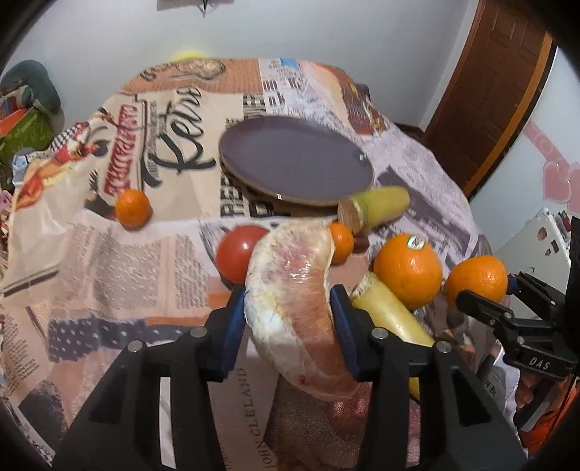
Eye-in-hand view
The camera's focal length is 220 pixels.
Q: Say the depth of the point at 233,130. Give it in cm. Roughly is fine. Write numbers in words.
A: twenty-six centimetres
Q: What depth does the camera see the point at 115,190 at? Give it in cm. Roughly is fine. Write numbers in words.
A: twenty centimetres
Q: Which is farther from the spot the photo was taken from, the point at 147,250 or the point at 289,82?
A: the point at 289,82
